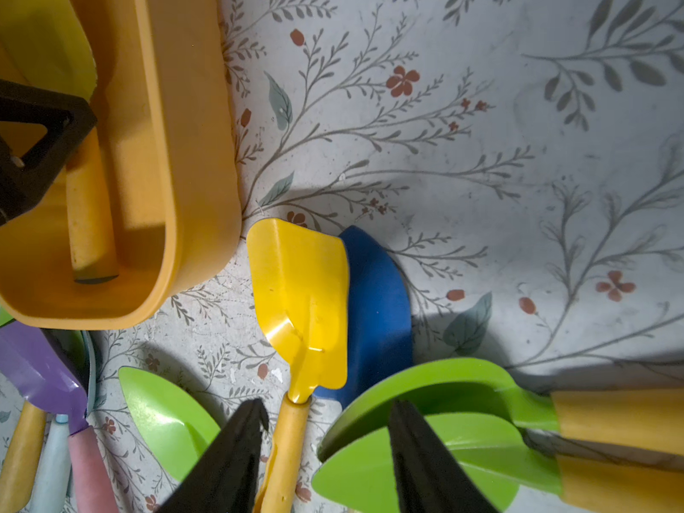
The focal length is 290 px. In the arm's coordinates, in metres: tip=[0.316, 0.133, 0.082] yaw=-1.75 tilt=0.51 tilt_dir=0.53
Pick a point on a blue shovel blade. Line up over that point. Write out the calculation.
Blue shovel blade: at (379, 302)
Where the gripper would land: (374, 337)
Error right in the picture ≈ 0.003 m
Error up in the picture ≈ 0.019 m
Picture right, in the arm's axes = (cos(yaw), sin(yaw)) = (cos(-1.75), sin(-1.75)) = (-0.178, -0.984)
Picture up, in the arm's axes = (-sin(yaw), cos(yaw)) = (0.984, -0.178)
Move = error right × picture right + error up × picture up = 0.003 × (-0.178, -0.984) + 0.019 × (0.984, -0.178) = (0.018, -0.006) m
Target = tip + move = (0.316, 0.133) + (0.018, -0.006) = (0.334, 0.127) m
Distance to move = √(0.018² + (-0.006)²) = 0.019 m
Already lined up (within 0.02 m)? 0.019 < 0.02, so yes
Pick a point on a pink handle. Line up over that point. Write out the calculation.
Pink handle: at (92, 470)
Where the gripper would land: (374, 337)
Error right in the picture ≈ -0.237 m
Error up in the picture ≈ -0.137 m
Picture right, in the arm's axes = (cos(yaw), sin(yaw)) = (cos(-1.75), sin(-1.75)) = (-0.178, -0.984)
Picture up, in the arm's axes = (-sin(yaw), cos(yaw)) = (0.984, -0.178)
Move = error right × picture right + error up × picture up = -0.237 × (-0.178, -0.984) + (-0.137) × (0.984, -0.178) = (-0.093, 0.258) m
Target = tip + move = (0.316, 0.133) + (-0.093, 0.258) = (0.223, 0.391) m
Distance to move = √((-0.093)² + 0.258²) = 0.274 m
Already lined up (within 0.02 m)? 0.274 ≥ 0.02, so no
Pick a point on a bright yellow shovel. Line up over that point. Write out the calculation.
Bright yellow shovel: at (300, 302)
Where the gripper would land: (374, 337)
Error right in the picture ≈ -0.043 m
Error up in the picture ≈ 0.016 m
Picture right, in the arm's axes = (cos(yaw), sin(yaw)) = (cos(-1.75), sin(-1.75)) = (-0.178, -0.984)
Picture up, in the arm's axes = (-sin(yaw), cos(yaw)) = (0.984, -0.178)
Move = error right × picture right + error up × picture up = -0.043 × (-0.178, -0.984) + 0.016 × (0.984, -0.178) = (0.023, 0.039) m
Target = tip + move = (0.316, 0.133) + (0.023, 0.039) = (0.339, 0.172) m
Distance to move = √(0.023² + 0.039²) = 0.045 m
Already lined up (within 0.02 m)? 0.045 ≥ 0.02, so no
